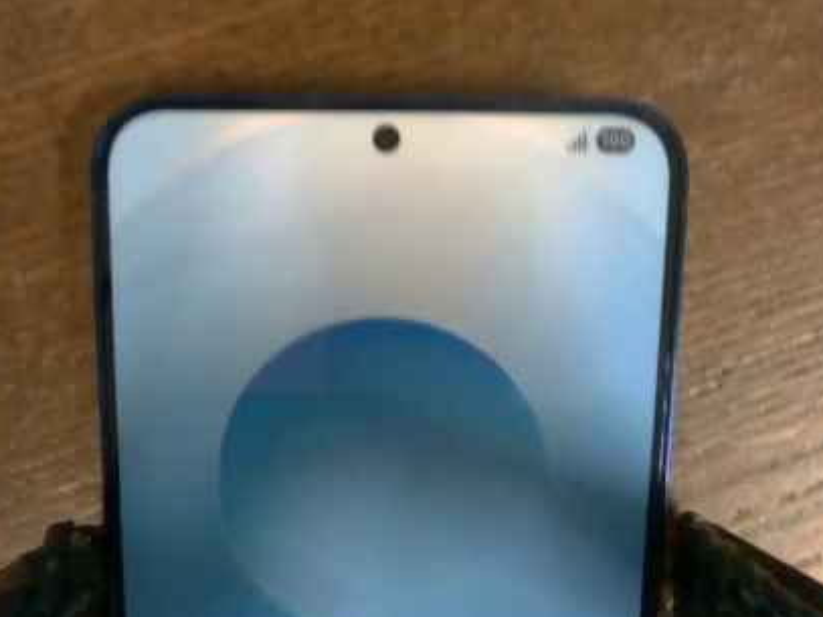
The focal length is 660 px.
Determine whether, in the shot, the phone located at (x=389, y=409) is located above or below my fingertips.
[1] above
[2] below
1
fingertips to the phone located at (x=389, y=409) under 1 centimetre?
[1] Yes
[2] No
2
